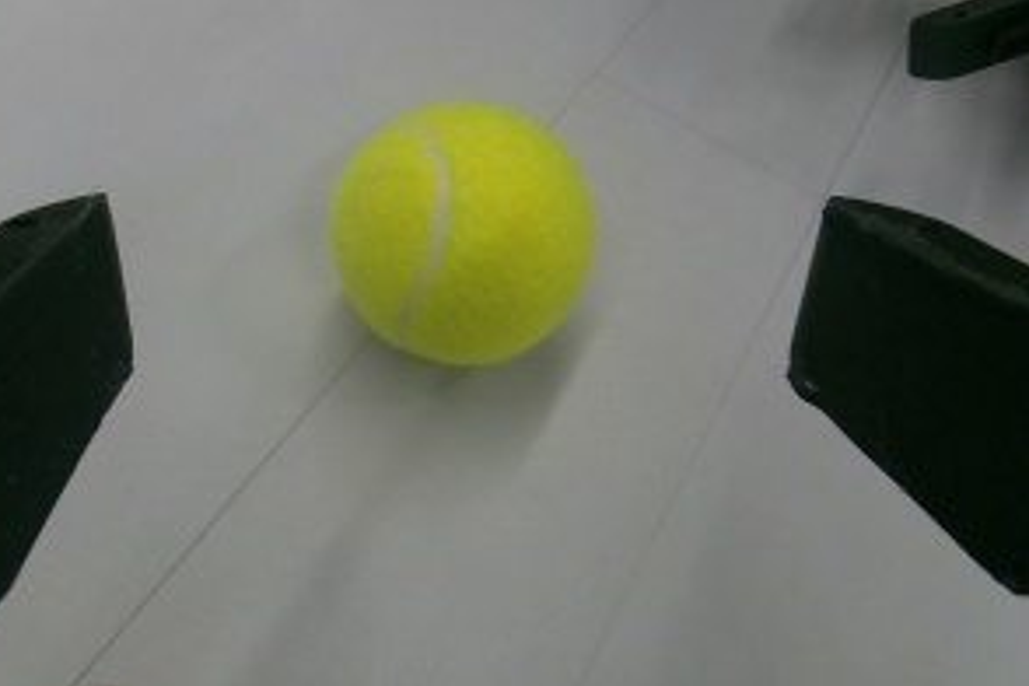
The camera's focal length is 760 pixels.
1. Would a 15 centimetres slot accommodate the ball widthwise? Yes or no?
Yes.
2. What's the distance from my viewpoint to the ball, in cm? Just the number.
16.5
